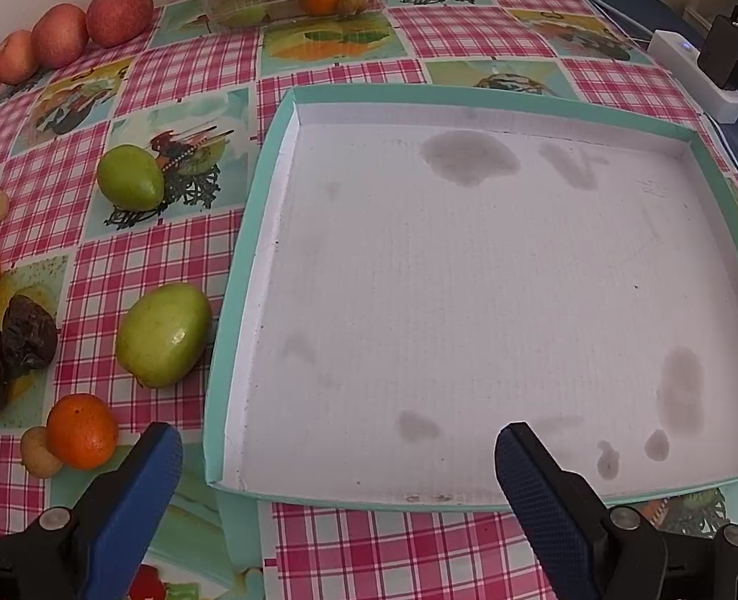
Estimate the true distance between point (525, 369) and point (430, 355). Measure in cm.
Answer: 4.5 cm.
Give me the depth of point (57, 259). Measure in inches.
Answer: 9.2 in.
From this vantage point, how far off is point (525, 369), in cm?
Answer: 19.3 cm.
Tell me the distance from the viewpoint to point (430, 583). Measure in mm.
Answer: 152 mm.
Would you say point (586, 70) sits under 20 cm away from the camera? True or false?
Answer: False.
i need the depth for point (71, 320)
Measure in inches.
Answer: 8.4 in.
